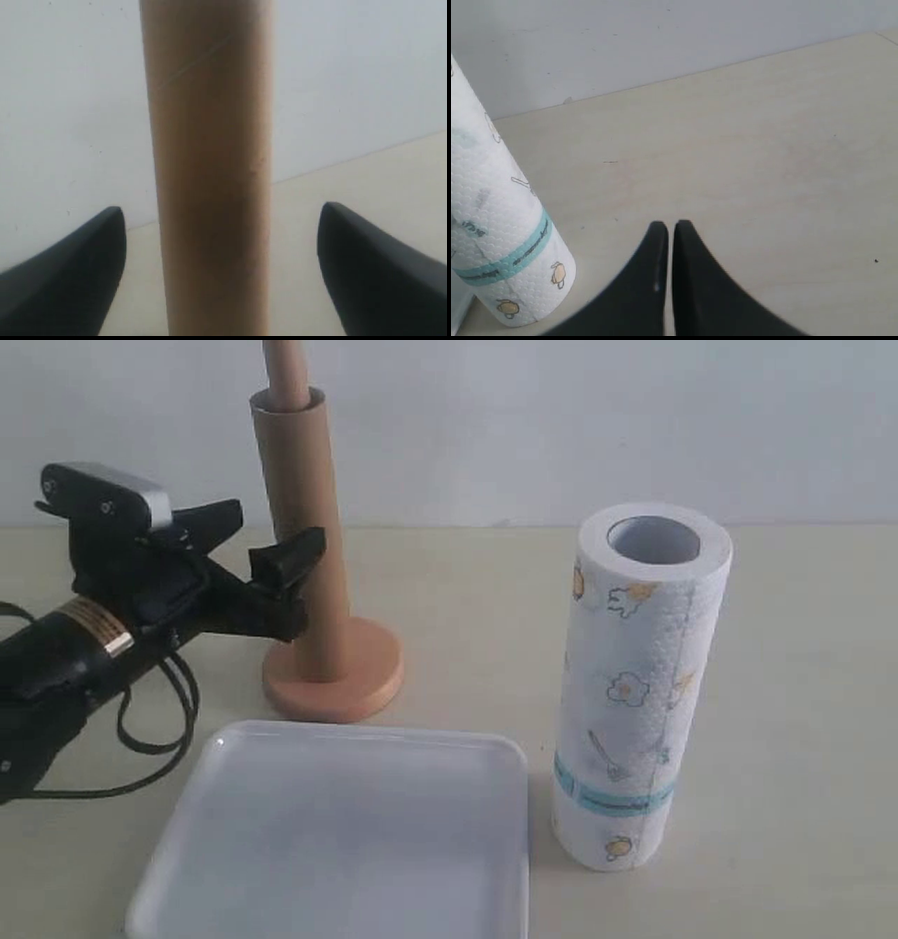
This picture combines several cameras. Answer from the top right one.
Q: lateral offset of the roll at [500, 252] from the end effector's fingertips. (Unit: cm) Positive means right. -13.0
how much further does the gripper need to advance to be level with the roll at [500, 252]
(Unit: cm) 12.2
